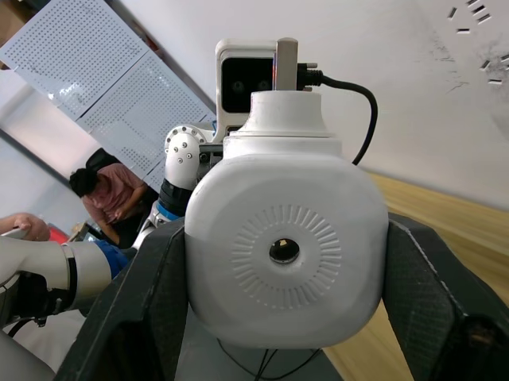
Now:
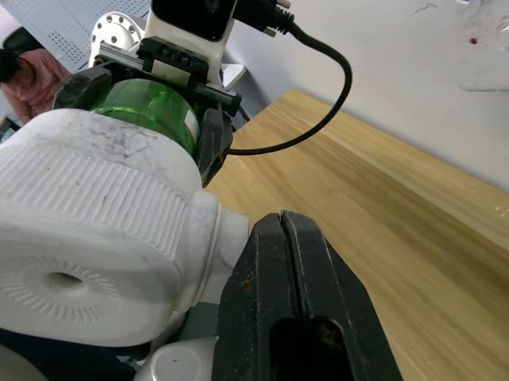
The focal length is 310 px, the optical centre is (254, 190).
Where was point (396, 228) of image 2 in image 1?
hidden
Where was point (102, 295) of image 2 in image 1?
moved
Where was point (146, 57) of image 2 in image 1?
moved
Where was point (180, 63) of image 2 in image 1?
hidden
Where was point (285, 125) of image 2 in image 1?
hidden
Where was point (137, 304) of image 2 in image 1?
moved
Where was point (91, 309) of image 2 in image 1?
moved
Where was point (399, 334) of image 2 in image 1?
out of view
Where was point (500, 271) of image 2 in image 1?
out of view
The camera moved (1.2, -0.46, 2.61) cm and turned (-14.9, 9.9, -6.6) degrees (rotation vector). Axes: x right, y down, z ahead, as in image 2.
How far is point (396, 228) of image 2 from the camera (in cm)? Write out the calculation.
In image 1: hidden, so can't triangulate
Depth ≈ 41.6 cm
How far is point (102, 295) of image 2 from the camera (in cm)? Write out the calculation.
In image 1: it moved, so can't triangulate
Depth ≈ 8.3 cm
